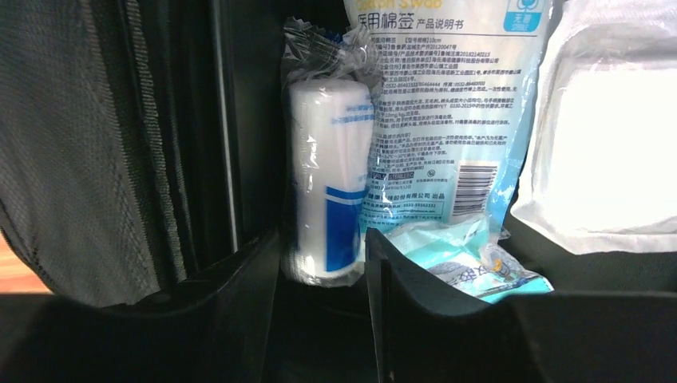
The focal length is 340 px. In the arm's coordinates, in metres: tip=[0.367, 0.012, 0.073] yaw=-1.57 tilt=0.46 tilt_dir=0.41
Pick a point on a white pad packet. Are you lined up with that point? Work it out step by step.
White pad packet: pixel (607, 144)
Going straight down, the gripper lands at: (321, 234)
Offset right in the picture ≈ 0.105 m
Offset up in the picture ≈ 0.043 m
Picture right, in the arm's axes = (cos(yaw), sin(yaw)) = (cos(-1.57), sin(-1.57)) = (0.001, -1.000)
Picture up, in the arm's axes = (-sin(yaw), cos(yaw)) = (1.000, 0.001)
Move = offset right · picture right + offset up · picture up = 0.105 · (0.001, -1.000) + 0.043 · (1.000, 0.001) = (0.043, -0.105) m
Target = tip + move = (0.367, 0.012) + (0.043, -0.105) = (0.410, -0.093) m
Length of the move = √(0.043² + (-0.105)²) = 0.113 m
Lined up (within 0.02 m)? 0.113 ≥ 0.02, so no
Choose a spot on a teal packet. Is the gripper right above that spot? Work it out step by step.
Teal packet: pixel (471, 259)
Going straight down, the gripper lands at: (321, 234)
Offset right in the picture ≈ 0.067 m
Offset up in the picture ≈ -0.018 m
Picture right, in the arm's axes = (cos(yaw), sin(yaw)) = (cos(-1.57), sin(-1.57)) = (0.001, -1.000)
Picture up, in the arm's axes = (-sin(yaw), cos(yaw)) = (1.000, 0.001)
Move = offset right · picture right + offset up · picture up = 0.067 · (0.001, -1.000) + (-0.018) · (1.000, 0.001) = (-0.018, -0.067) m
Target = tip + move = (0.367, 0.012) + (-0.018, -0.067) = (0.349, -0.055) m
Length of the move = √((-0.018)² + (-0.067)²) = 0.069 m
Lined up (within 0.02 m)? 0.069 ≥ 0.02, so no
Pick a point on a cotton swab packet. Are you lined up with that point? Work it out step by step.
Cotton swab packet: pixel (439, 119)
Going straight down, the gripper lands at: (321, 234)
Offset right in the picture ≈ 0.045 m
Offset up in the picture ≈ 0.047 m
Picture right, in the arm's axes = (cos(yaw), sin(yaw)) = (cos(-1.57), sin(-1.57)) = (0.001, -1.000)
Picture up, in the arm's axes = (-sin(yaw), cos(yaw)) = (1.000, 0.001)
Move = offset right · picture right + offset up · picture up = 0.045 · (0.001, -1.000) + 0.047 · (1.000, 0.001) = (0.047, -0.045) m
Target = tip + move = (0.367, 0.012) + (0.047, -0.045) = (0.414, -0.033) m
Length of the move = √(0.047² + (-0.045)²) = 0.065 m
Lined up (within 0.02 m)? 0.065 ≥ 0.02, so no
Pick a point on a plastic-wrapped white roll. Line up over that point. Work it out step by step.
Plastic-wrapped white roll: pixel (326, 175)
Going straight down, the gripper lands at: (321, 234)
Offset right in the picture ≈ 0.004 m
Offset up in the picture ≈ 0.031 m
Picture right, in the arm's axes = (cos(yaw), sin(yaw)) = (cos(-1.57), sin(-1.57)) = (0.001, -1.000)
Picture up, in the arm's axes = (-sin(yaw), cos(yaw)) = (1.000, 0.001)
Move = offset right · picture right + offset up · picture up = 0.004 · (0.001, -1.000) + 0.031 · (1.000, 0.001) = (0.031, -0.004) m
Target = tip + move = (0.367, 0.012) + (0.031, -0.004) = (0.398, 0.008) m
Length of the move = √(0.031² + (-0.004)²) = 0.031 m
Lined up to begin with (within 0.02 m)? 0.031 ≥ 0.02, so no
